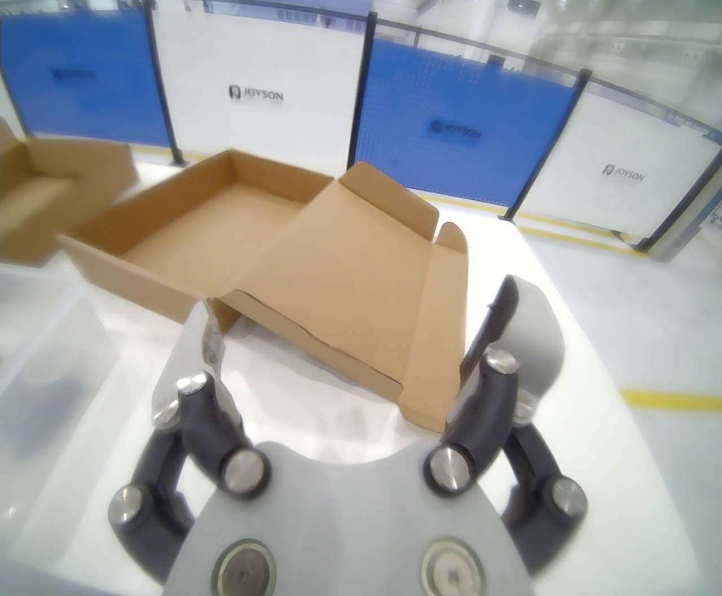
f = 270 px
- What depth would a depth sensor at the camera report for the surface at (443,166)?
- Roughly 2.217 m
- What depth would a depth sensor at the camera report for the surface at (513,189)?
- Roughly 2.331 m
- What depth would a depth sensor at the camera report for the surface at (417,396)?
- Roughly 0.278 m
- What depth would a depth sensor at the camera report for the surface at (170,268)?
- Roughly 0.358 m
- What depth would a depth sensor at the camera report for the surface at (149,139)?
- Roughly 2.216 m
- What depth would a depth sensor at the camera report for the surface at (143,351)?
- Roughly 0.276 m
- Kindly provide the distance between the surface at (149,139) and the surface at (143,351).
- Roughly 2.800 m
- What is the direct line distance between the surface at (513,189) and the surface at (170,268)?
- Roughly 2.719 m
